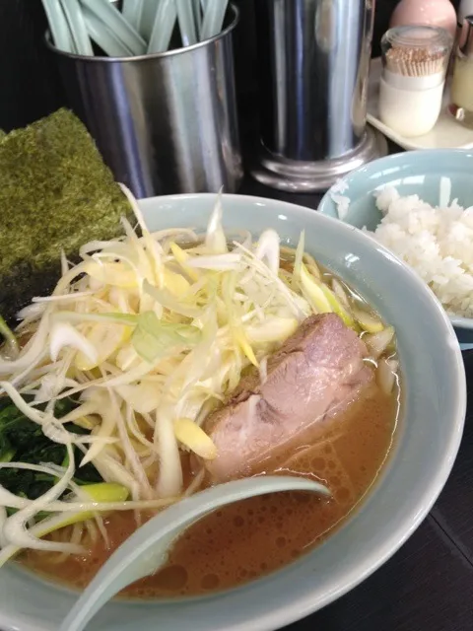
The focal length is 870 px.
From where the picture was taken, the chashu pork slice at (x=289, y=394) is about 367mm away.
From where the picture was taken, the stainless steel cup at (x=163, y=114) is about 474mm away.
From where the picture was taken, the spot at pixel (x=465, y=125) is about 608mm away.
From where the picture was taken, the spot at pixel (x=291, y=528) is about 342mm away.
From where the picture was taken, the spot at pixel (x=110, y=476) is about 351mm away.
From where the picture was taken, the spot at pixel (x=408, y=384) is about 376mm away.
